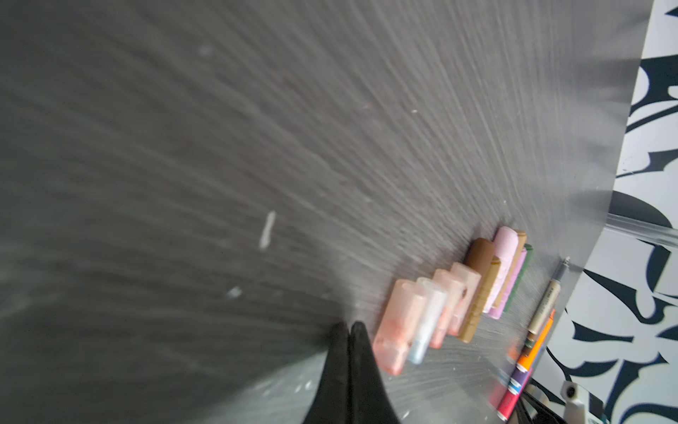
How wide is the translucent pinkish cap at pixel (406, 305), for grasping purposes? About 0.015m
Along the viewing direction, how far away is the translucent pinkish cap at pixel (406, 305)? About 0.104m
